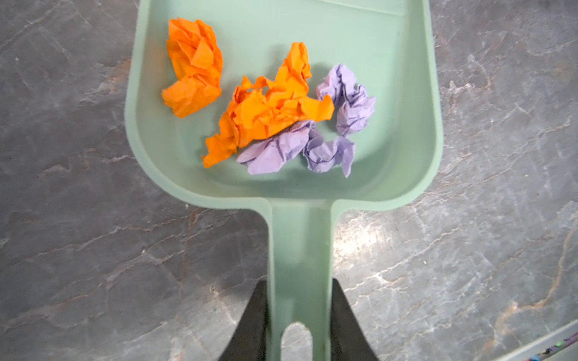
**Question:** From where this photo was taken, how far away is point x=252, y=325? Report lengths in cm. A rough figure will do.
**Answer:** 7 centimeters

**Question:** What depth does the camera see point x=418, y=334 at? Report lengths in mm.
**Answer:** 147 millimeters

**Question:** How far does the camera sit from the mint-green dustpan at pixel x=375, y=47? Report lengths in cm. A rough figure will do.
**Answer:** 13 centimeters

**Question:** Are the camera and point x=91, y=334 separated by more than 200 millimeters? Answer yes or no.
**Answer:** No

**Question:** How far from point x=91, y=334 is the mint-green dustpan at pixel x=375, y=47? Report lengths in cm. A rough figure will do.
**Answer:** 23 centimeters

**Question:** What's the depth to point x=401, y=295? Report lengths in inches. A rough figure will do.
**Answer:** 6 inches

